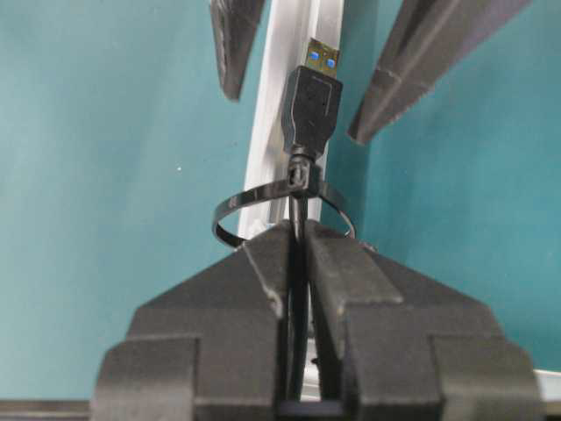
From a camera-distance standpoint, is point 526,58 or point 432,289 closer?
point 432,289

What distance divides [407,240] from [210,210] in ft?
0.277

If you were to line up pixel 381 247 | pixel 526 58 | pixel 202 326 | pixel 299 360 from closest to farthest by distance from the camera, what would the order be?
pixel 202 326 < pixel 299 360 < pixel 381 247 < pixel 526 58

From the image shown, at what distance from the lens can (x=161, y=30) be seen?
26.2 cm

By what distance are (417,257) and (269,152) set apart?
78 mm

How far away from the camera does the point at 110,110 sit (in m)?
0.249

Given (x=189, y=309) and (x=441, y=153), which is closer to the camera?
(x=189, y=309)

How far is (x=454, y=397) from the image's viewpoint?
0.077 meters

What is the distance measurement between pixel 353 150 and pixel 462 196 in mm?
52

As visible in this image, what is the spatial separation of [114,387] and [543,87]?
258 mm

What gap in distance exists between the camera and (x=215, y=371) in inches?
3.09

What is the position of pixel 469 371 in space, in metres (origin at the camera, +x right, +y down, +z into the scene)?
(0.026, 0.021, 0.077)

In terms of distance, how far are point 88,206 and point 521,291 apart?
18.6cm

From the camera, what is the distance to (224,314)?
0.093 metres

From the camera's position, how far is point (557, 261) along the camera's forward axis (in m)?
0.247

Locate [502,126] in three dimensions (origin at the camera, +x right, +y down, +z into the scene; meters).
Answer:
(0.104, -0.042, 0.263)

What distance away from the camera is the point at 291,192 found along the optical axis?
0.137 m

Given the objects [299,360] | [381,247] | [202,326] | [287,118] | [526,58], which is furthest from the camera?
[526,58]

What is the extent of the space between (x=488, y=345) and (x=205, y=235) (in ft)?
0.552

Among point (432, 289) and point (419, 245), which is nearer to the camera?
point (432, 289)

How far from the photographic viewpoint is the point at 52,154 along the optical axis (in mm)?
241

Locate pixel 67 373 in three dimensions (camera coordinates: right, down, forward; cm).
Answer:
(-8.0, 5.9, 21.7)

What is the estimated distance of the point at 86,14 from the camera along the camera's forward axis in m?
0.261
